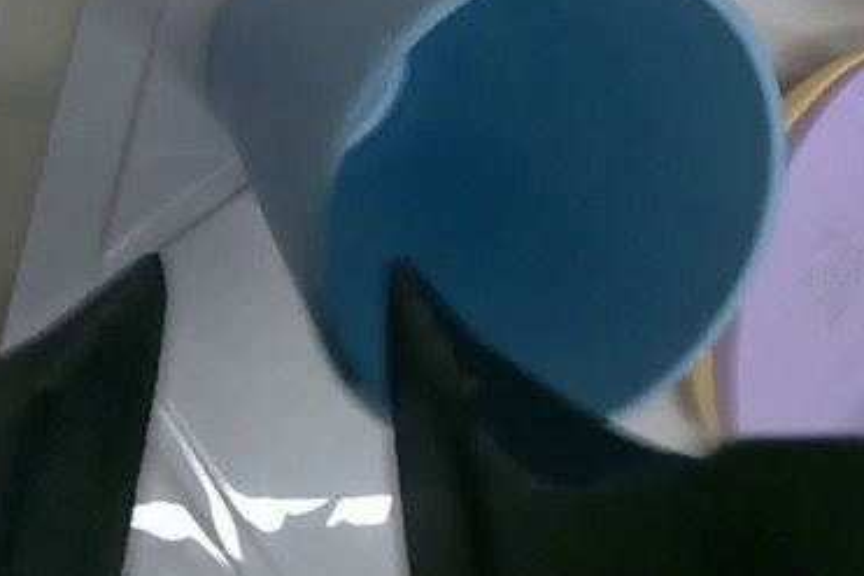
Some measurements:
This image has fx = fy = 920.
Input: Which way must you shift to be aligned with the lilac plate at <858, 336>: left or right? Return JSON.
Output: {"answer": "right"}
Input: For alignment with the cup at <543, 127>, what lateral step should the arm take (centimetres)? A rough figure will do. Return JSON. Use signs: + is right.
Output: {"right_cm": 6}
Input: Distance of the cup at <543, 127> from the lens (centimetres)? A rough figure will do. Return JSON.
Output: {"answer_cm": 21}
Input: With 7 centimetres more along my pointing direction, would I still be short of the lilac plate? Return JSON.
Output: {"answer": true}
